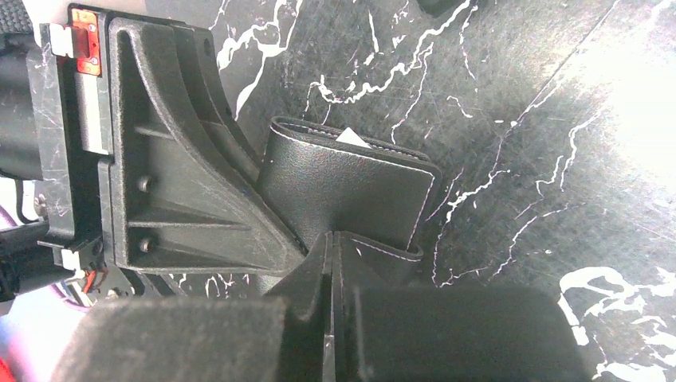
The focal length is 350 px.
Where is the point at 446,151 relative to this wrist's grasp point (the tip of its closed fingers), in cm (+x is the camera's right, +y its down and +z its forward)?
(4.9, -3.8, 0.1)

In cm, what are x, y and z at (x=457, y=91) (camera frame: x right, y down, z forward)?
(4.9, -4.3, 14.3)

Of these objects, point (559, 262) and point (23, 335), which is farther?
point (23, 335)

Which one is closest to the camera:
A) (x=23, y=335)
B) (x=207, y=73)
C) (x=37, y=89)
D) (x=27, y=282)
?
(x=37, y=89)

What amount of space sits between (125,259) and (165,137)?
0.183ft

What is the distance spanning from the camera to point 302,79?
18.1 cm

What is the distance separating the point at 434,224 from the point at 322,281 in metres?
0.086

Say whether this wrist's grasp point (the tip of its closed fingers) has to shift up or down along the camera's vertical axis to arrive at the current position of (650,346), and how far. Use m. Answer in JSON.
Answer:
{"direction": "down", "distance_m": 0.037}

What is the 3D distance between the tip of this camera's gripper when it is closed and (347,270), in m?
0.052

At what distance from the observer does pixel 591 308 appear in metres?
0.133

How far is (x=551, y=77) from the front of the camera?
0.126 meters

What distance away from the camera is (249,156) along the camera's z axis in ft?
0.534

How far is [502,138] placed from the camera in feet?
0.451

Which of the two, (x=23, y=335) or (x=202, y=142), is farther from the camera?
(x=23, y=335)

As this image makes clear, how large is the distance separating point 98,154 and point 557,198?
0.178 metres

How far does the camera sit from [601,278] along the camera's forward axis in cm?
12.9

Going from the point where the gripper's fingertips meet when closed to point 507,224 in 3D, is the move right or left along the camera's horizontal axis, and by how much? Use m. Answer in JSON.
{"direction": "right", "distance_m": 0.072}

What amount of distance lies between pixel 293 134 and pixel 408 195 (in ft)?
0.169

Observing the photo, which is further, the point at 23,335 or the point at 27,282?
the point at 23,335

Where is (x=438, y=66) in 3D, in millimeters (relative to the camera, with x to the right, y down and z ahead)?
(42, -54, 145)

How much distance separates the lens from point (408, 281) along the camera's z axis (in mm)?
172

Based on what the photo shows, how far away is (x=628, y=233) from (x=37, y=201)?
0.488 metres

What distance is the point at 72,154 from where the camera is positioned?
0.401 ft

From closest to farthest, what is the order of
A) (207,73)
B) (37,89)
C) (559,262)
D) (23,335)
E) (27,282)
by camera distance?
1. (37,89)
2. (559,262)
3. (207,73)
4. (27,282)
5. (23,335)

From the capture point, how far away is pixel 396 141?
0.529ft

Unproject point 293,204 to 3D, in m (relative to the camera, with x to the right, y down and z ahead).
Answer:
(-0.019, 0.005, 0.150)

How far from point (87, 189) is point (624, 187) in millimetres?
198
